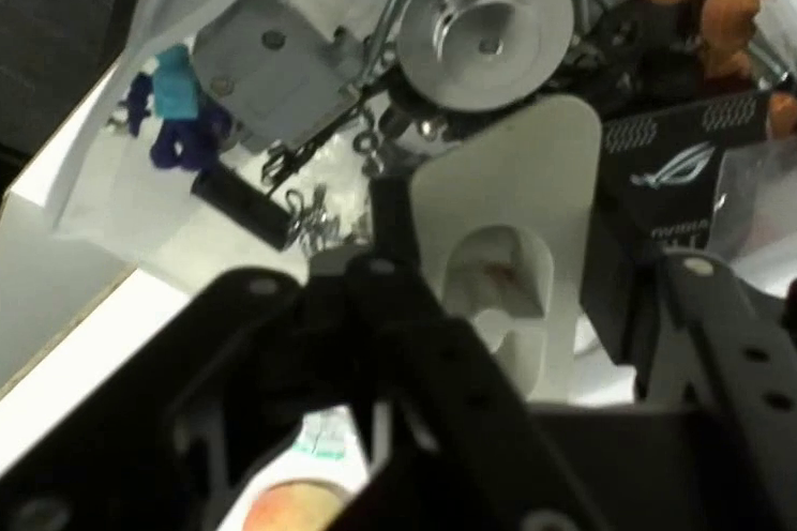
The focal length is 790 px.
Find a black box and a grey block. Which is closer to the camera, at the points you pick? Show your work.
Black box: pixel (670, 167), depth ≈ 21.6 cm
Grey block: pixel (274, 65), depth ≈ 19.1 cm
Compare the depths: 19.1 < 21.6
Closer to the camera: grey block
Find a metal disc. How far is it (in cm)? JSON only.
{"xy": [486, 30], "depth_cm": 19.0}
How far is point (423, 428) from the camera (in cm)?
8.5
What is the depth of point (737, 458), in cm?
7.9
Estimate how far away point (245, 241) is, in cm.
22.6
